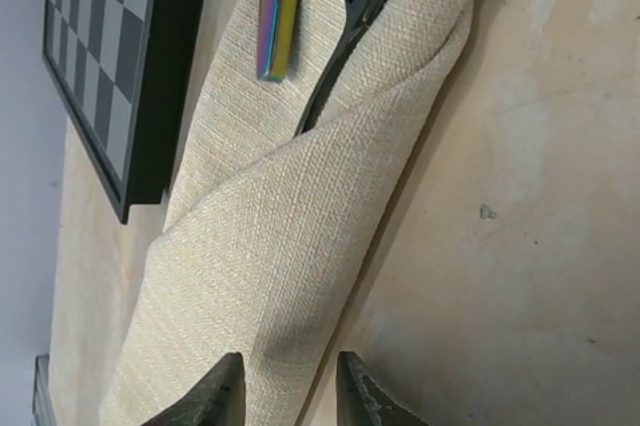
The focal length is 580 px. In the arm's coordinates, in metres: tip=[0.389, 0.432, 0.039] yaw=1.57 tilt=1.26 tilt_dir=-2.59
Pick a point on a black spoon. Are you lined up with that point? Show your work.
Black spoon: pixel (366, 0)
Spot straight below the gripper: (312, 363)
Error right in the image ≈ 0.035 m
Error up in the image ≈ 0.079 m
Image right, in the arm's axes = (cos(yaw), sin(yaw)) = (cos(1.57), sin(1.57)) = (0.001, 1.000)
Image up, in the arm's axes = (-sin(yaw), cos(yaw)) = (-1.000, 0.001)
Move = error right · image right + error up · image up = 0.035 · (0.001, 1.000) + 0.079 · (-1.000, 0.001) = (-0.079, 0.035) m
Goal = tip + move = (0.389, 0.432) + (-0.079, 0.035) = (0.310, 0.467) m
Length of the move = √((-0.079)² + 0.035²) = 0.086 m
Lined up (within 0.02 m)? 0.086 ≥ 0.02, so no
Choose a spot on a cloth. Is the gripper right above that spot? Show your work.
Cloth: pixel (279, 196)
Spot straight below the gripper: (312, 363)
Error right in the image ≈ 0.011 m (measured parallel to the ground, though from here the point appears left of the landing spot)
Error up in the image ≈ 0.040 m
Image right, in the arm's axes = (cos(yaw), sin(yaw)) = (cos(1.57), sin(1.57)) = (0.001, 1.000)
Image up, in the arm's axes = (-sin(yaw), cos(yaw)) = (-1.000, 0.001)
Move = error right · image right + error up · image up = 0.011 · (0.001, 1.000) + 0.040 · (-1.000, 0.001) = (-0.040, 0.011) m
Goal = tip + move = (0.389, 0.432) + (-0.040, 0.011) = (0.349, 0.443) m
Length of the move = √((-0.040)² + 0.011²) = 0.041 m
Lined up (within 0.02 m)? 0.041 ≥ 0.02, so no
